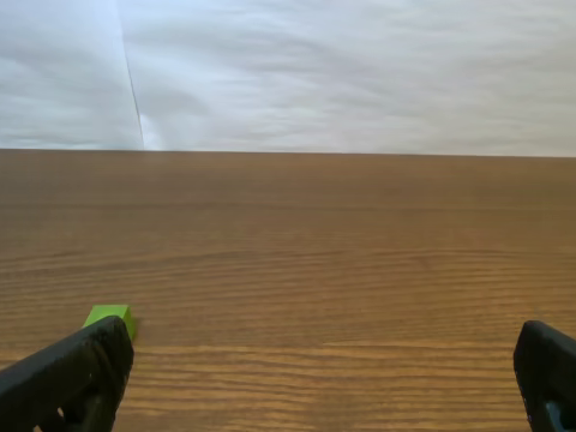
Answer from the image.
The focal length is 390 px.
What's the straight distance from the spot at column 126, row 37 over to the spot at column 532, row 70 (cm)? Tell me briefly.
57.4 cm
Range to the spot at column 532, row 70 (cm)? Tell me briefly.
It's roughly 54.0 cm from the lens.
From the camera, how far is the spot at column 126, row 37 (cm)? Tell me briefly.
Looks like 55.8 cm.
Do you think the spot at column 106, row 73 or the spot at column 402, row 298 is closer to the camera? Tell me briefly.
Looks like the spot at column 402, row 298.
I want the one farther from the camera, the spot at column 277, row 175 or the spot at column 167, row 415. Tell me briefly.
The spot at column 277, row 175 is more distant.
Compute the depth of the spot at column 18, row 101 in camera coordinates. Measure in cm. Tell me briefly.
Depth: 61.3 cm.
